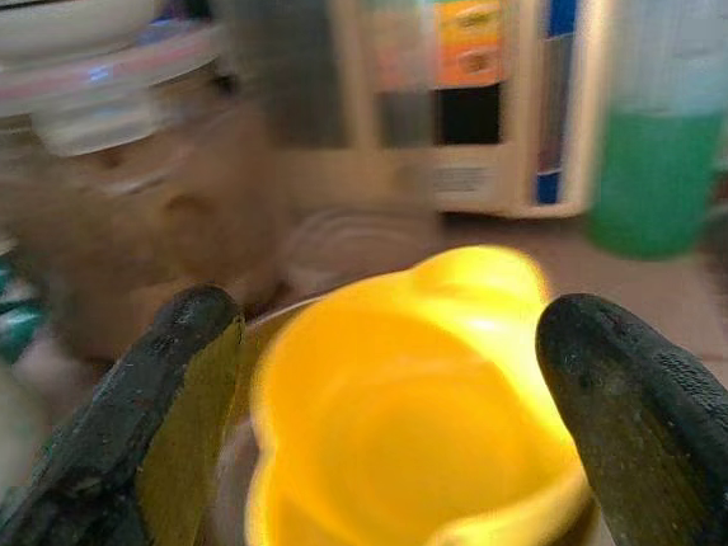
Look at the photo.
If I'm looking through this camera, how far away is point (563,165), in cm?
About 27.6 centimeters from the camera.
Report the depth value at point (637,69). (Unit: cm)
That's 24.1 centimeters.
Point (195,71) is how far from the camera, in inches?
I'd estimate 7.7 inches.
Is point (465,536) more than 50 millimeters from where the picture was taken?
Yep
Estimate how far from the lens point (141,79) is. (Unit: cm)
About 18.4 centimeters.
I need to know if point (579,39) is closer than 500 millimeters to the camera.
Yep
